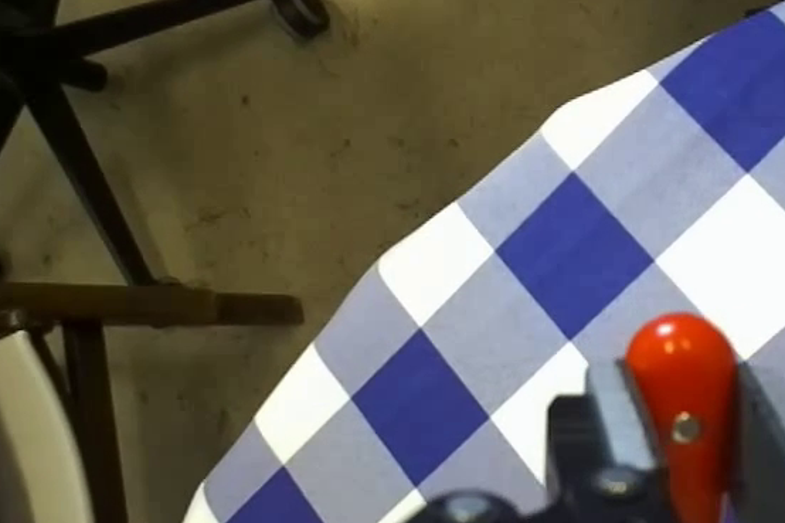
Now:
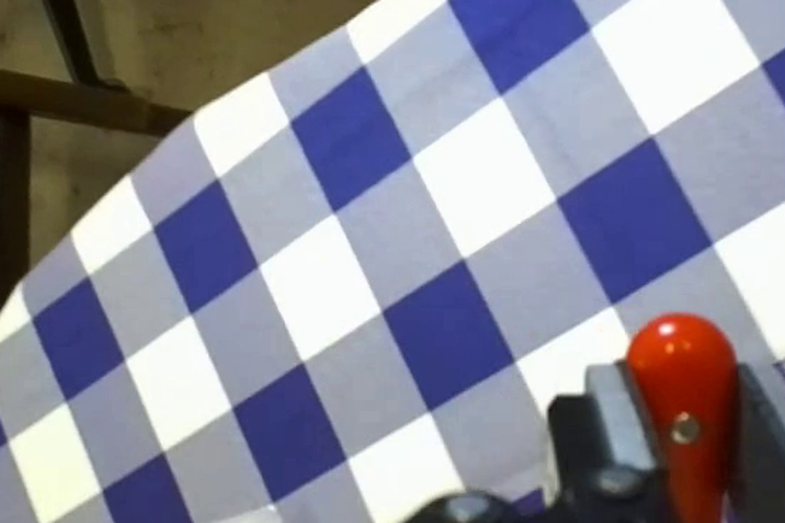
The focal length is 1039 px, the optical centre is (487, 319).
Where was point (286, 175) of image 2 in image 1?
[502, 307]
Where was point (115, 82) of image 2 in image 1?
[170, 280]
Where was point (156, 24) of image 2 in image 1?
[201, 216]
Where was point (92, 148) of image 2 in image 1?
[153, 350]
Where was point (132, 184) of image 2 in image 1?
[318, 353]
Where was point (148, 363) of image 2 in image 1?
out of view
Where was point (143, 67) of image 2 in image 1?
[194, 260]
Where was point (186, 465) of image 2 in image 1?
out of view
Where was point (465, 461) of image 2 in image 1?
out of view
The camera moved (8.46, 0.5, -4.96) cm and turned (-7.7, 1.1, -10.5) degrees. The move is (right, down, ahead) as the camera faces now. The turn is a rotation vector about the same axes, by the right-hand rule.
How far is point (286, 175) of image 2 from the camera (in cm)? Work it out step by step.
Match in image 1: (502, 307)
Lens distortion: small
Without the rotation = (502, 307) rotated by (7.7, -1.1, 10.5) degrees = (497, 168)
Parallax in x = 497 − 286 = 211 px
Pixels from centre = 497 − 487 = 10 px
Depth = (focal length × move right − pixels from centre × move ahead) ÷ parallax = (1039 × 8.46 − 10 × (-4.96)) ÷ 211 = (8789.94 − (-49.6)) ÷ 211 = 8839.54 ÷ 211 = 41.9 cm
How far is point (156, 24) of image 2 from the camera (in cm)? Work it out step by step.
Match in image 1: (201, 216)
Lens distortion: small
Without the rotation = (201, 216) rotated by (7.7, -1.1, 10.5) degrees = (209, 18)
Parallax in x = 209 − 156 = 53 px
Pixels from centre = 209 − 487 = -278 px
Depth = (focal length × move right − pixels from centre × move ahead) ÷ parallax = (1039 × 8.46 − (-278) × (-4.96)) ÷ 53 = (8789.94 − 1378.88) ÷ 53 = 7411.06 ÷ 53 = 139.8 cm
